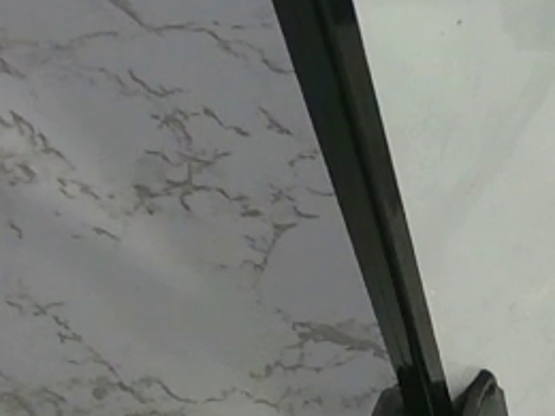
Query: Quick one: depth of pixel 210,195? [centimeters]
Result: Pixel 210,195 sits about 21 cm away.
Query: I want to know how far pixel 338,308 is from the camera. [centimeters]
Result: 21 cm from the camera.
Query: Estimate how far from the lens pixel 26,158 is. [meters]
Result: The camera is 0.19 m from pixel 26,158.
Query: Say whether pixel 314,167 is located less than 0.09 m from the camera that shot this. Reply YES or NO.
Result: NO.
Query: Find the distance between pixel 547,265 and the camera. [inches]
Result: I'd say 7 in.
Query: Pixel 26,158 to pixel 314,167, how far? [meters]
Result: That's roughly 0.07 m.
